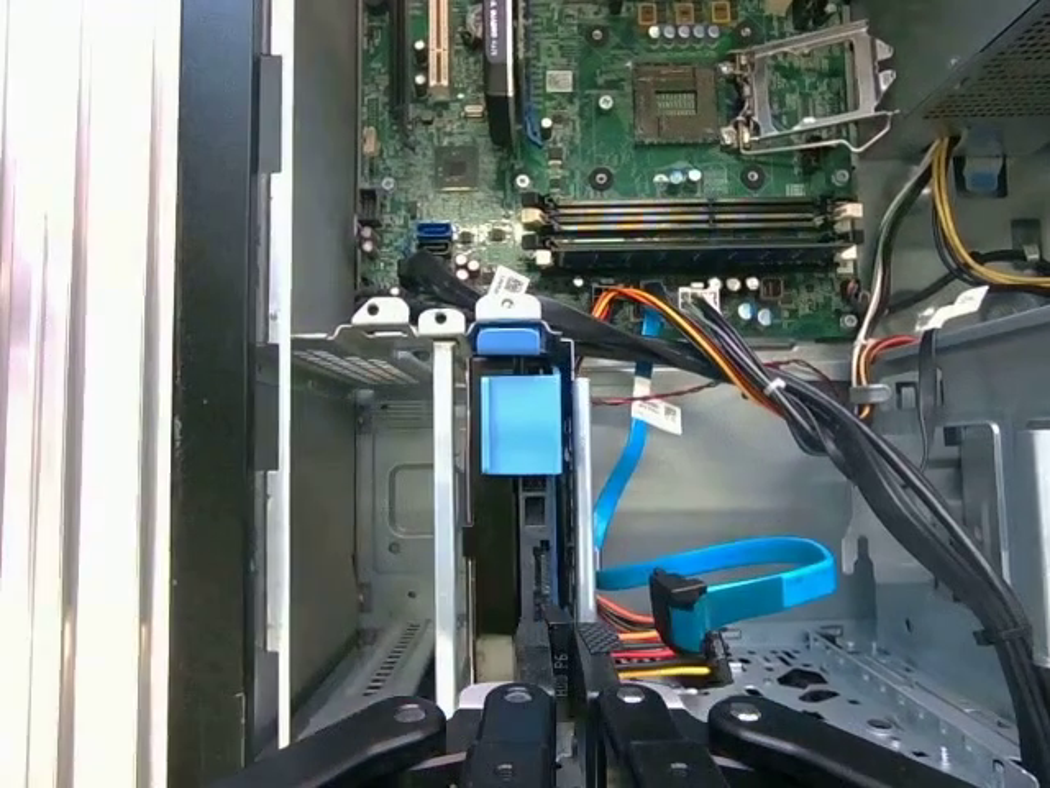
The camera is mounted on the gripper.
Edge to edge, the smooth blue plastic latch near 519,403 spans 0.8 inches.
Between the motherboard near 545,138 and the smooth blue plastic latch near 519,403, the one closer to the camera is the smooth blue plastic latch.
